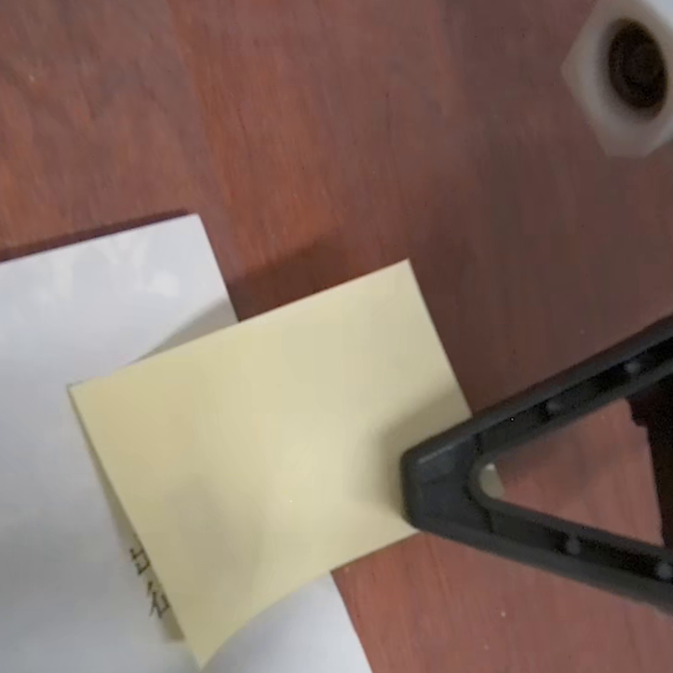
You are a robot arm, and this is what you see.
Q: I'd like to know the width of the sticky note.
A: 5.5 centimeters wide.
